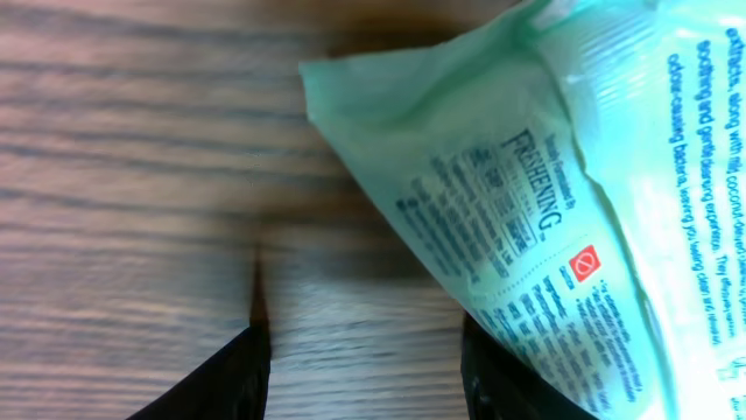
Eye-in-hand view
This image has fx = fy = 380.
TCP aim correction toward the packet = right 0.03 m / up 0.05 m
